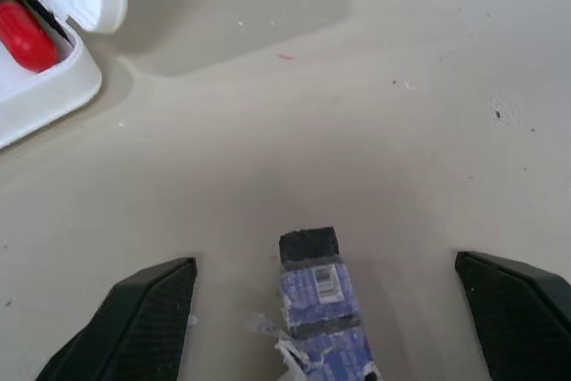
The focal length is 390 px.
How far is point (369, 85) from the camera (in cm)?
13.9
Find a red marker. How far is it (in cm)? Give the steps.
Position in the image: (14, 25)
Opposite edges: (7, 48), (38, 23)
Size in pixels = √((38 − 7)² + (48 − 23)²) = 40 px
Real size ≈ 1.4 cm
Distance = focal length × real size ÷ size in pixels = 390 × 1.4 ÷ 40 = 13.7 cm
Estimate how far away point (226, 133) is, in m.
0.129
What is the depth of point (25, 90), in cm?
11.8
